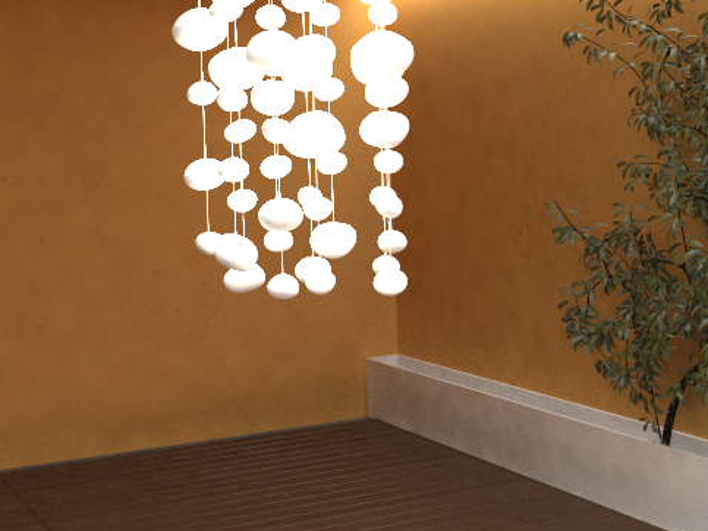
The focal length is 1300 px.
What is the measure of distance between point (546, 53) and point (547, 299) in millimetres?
1377

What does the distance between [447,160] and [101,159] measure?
216cm

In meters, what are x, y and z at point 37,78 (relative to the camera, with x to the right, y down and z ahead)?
(-1.91, -1.13, 7.77)

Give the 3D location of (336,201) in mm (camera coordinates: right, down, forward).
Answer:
(-118, -430, 8723)

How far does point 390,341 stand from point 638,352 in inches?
128

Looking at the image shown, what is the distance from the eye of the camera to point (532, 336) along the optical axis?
24.6 feet

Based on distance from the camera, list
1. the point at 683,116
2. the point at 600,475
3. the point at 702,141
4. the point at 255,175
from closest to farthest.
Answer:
the point at 702,141, the point at 683,116, the point at 600,475, the point at 255,175

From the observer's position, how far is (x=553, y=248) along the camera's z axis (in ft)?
23.8

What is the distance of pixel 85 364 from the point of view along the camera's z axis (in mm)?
8045

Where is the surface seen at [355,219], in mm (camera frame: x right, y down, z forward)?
(10, -315, 8791)

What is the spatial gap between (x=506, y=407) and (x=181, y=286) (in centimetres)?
225

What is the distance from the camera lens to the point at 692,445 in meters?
6.32

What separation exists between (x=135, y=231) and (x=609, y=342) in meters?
3.26

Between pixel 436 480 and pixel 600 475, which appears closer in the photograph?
pixel 600 475

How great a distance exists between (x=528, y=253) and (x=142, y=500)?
2533 mm

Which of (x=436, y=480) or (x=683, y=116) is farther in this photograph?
(x=436, y=480)

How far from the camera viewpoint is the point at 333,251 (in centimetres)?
347

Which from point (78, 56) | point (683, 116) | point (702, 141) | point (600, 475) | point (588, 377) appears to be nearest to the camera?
point (702, 141)

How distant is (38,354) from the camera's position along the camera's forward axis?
791cm

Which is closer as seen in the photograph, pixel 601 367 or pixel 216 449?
pixel 601 367

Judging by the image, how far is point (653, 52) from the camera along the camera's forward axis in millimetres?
5954

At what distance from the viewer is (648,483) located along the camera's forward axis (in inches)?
247

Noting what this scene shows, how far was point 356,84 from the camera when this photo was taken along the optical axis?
8.73m
